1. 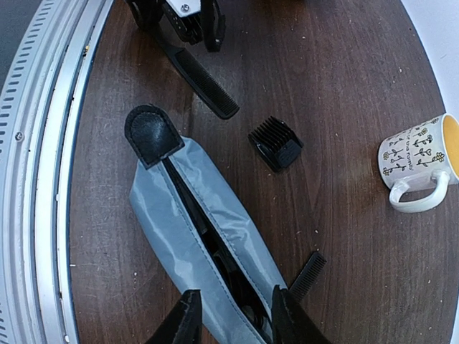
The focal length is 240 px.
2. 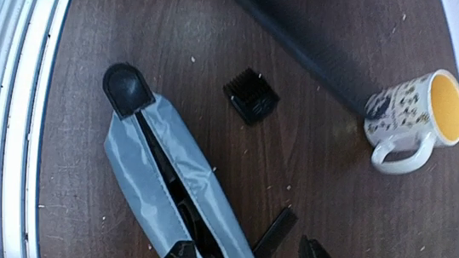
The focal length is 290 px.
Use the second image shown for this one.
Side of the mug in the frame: right.
